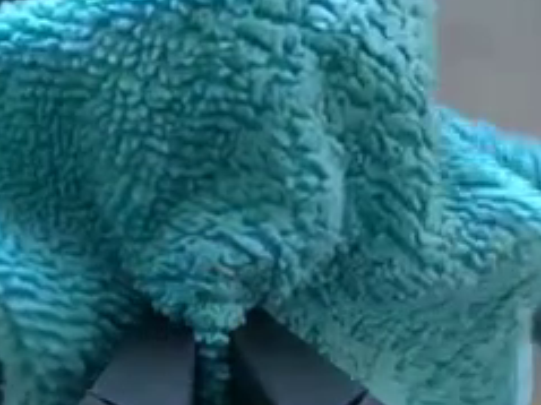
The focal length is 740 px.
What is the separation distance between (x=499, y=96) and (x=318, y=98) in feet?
4.563

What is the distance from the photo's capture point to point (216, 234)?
98 millimetres

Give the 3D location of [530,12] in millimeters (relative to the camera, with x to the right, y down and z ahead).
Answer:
(493, -368, 1529)

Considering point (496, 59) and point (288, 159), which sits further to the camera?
point (496, 59)

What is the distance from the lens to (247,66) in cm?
9.9

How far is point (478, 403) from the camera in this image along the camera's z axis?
127 millimetres

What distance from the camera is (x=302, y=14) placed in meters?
0.102

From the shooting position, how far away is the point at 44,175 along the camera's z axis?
0.331 ft

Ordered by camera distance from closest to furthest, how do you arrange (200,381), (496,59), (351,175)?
(200,381), (351,175), (496,59)

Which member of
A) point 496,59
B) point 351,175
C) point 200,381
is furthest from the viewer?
point 496,59

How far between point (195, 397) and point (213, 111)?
39 mm

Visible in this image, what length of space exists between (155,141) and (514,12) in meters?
1.540

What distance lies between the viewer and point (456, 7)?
4.859 ft

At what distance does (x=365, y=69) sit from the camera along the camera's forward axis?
105mm

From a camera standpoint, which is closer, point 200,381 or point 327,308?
point 200,381

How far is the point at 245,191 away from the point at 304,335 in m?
0.023

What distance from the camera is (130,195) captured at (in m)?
0.100

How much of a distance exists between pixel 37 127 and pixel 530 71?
1.478 metres

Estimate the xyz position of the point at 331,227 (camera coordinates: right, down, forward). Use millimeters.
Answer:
(8, 3, 103)

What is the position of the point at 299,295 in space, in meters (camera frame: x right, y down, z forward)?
(0.004, 0.013, 0.106)

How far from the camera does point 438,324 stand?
0.385 ft

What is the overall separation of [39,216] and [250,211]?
0.098ft
